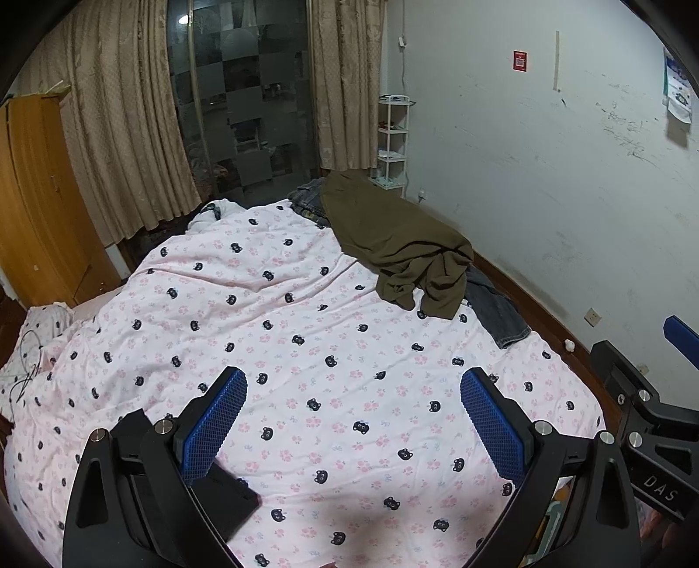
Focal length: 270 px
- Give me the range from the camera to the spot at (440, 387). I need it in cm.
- Approximately 61.8 cm.
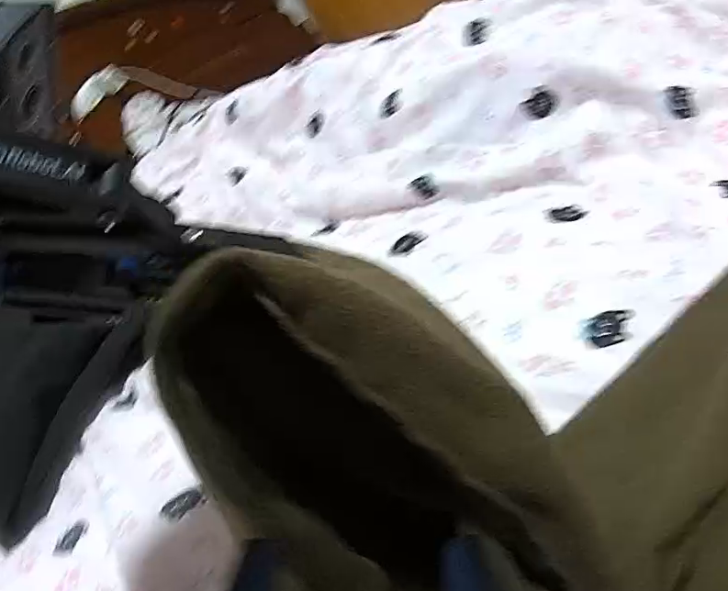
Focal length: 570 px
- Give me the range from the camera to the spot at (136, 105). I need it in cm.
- Approximately 120.3 cm.
